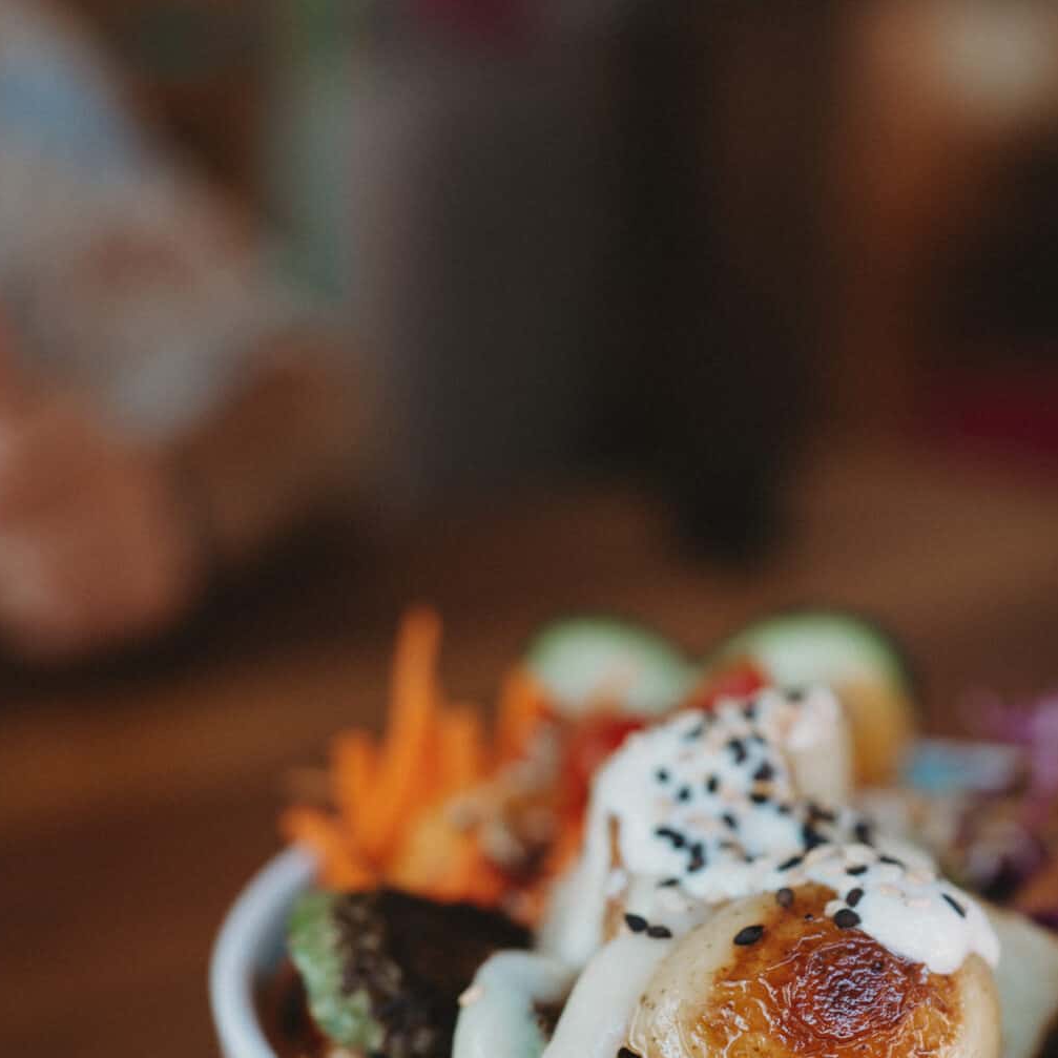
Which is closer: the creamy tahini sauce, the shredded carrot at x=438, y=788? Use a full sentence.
Between the creamy tahini sauce and the shredded carrot at x=438, y=788, the one that comes first in depth is the creamy tahini sauce.
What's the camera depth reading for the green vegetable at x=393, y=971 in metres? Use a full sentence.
The z-distance from the camera to the green vegetable at x=393, y=971 is 0.313 m.
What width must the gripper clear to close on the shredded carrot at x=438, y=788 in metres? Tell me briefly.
Edge to edge, the shredded carrot at x=438, y=788 spans 0.050 m.
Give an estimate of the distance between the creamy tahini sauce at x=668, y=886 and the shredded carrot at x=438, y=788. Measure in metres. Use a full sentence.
The Euclidean distance from the creamy tahini sauce at x=668, y=886 to the shredded carrot at x=438, y=788 measures 0.081 m.
